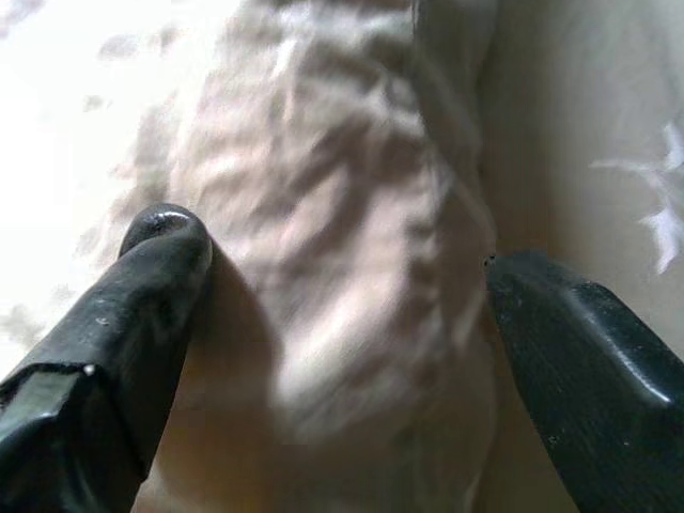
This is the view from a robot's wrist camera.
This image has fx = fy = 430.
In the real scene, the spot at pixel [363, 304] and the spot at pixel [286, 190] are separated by 3.3 cm, point to point.
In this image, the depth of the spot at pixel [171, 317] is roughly 7.2 cm.
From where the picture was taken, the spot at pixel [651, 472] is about 5.6 cm away.
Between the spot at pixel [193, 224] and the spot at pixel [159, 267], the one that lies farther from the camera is the spot at pixel [193, 224].
